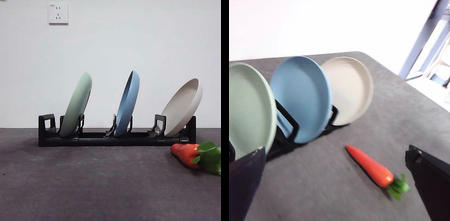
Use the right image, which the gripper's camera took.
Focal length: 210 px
### is the gripper right of the carrot near (x=372, y=168)
Write 1 for yes and 0 for no.
0

### is the gripper right of the rack near (x=285, y=138)
Write 1 for yes and 0 for no.
1

### Relative to the claw's center line in the wrist camera, how far up or down is the carrot near (x=372, y=168), in cm? A rough figure will do.
down: 24

### What forward advance puts the fingertips level with the rack near (x=285, y=138), in cm? A rough figure will do. Just the number.
33

### How far does the hand have to reach forward to get level with the carrot near (x=372, y=168), in cm? A rough figure will do. Just the number.
32

